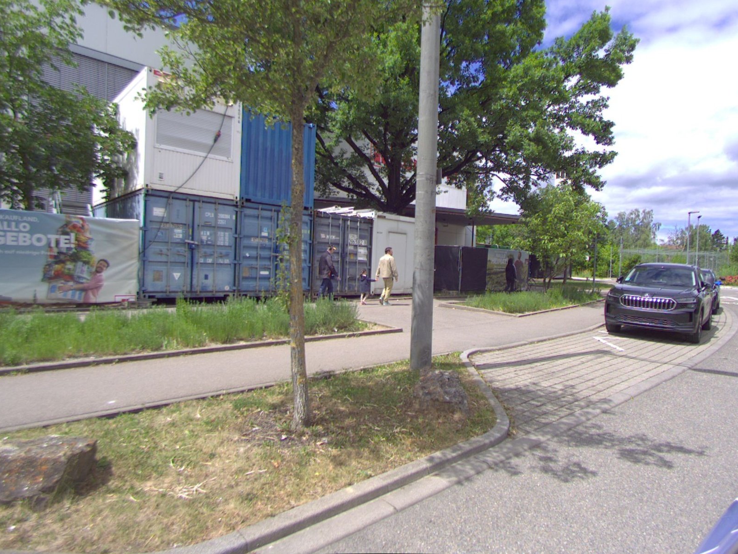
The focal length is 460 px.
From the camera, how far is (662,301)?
938cm

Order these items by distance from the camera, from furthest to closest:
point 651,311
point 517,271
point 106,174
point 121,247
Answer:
point 517,271 > point 106,174 > point 121,247 > point 651,311

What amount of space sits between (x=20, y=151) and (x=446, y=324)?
11061mm

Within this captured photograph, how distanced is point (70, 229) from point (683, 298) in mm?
13085

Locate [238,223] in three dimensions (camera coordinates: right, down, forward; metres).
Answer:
(-3.59, -1.43, 12.76)

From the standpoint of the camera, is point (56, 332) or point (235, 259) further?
point (235, 259)

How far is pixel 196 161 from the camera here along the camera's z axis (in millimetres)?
11963

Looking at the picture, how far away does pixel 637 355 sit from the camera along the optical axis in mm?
7676

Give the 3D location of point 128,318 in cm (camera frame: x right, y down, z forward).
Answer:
(-385, 64, 747)

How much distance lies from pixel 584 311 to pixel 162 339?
11.6 meters

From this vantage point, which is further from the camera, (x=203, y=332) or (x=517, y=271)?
(x=517, y=271)

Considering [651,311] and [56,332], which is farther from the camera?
[651,311]

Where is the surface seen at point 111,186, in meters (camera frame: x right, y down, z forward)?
(-7.44, -2.51, 13.47)

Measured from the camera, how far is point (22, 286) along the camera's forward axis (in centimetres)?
973

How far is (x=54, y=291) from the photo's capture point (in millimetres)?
10055

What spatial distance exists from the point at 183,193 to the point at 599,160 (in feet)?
51.8

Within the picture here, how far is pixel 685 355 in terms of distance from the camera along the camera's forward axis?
25.5 ft

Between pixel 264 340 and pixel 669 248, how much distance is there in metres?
79.6

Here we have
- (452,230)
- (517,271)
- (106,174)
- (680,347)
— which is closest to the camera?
(680,347)

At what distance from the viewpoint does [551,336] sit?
30.1 ft

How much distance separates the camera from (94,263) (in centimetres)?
1053

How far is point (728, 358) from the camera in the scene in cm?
784

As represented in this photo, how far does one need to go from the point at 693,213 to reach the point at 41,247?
1378 inches
